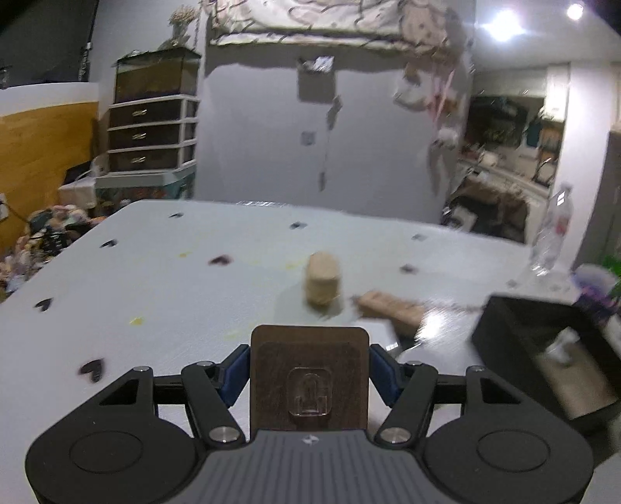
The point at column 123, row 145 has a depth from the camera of 82.8 cm.
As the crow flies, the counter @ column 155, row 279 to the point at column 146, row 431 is 32.7 cm.
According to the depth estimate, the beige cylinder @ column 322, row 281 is 31.8 cm from the camera.
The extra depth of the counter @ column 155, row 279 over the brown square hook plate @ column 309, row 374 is 22.9 cm.
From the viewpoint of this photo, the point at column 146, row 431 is 5.6 cm away.
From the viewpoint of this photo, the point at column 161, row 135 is 83.5 cm away.
